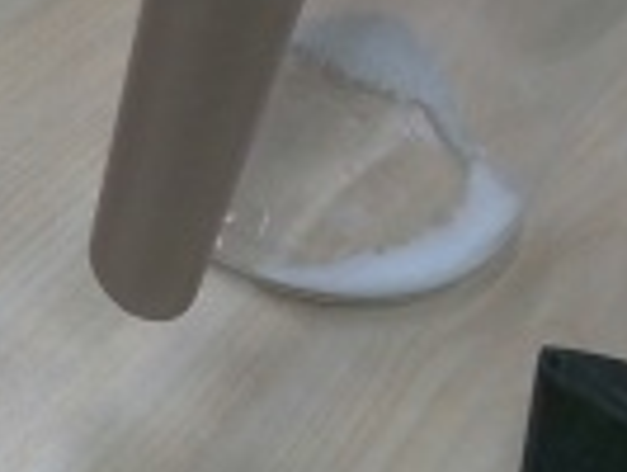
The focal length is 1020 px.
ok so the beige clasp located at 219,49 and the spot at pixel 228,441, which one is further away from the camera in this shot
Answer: The spot at pixel 228,441.
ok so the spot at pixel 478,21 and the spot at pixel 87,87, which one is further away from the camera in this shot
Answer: The spot at pixel 87,87.
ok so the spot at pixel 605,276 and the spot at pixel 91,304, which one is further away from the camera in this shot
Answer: The spot at pixel 605,276.
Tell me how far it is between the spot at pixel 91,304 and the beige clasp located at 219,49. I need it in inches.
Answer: About 2.7 inches.
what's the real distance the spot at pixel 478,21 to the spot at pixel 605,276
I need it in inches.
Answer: About 2.9 inches.
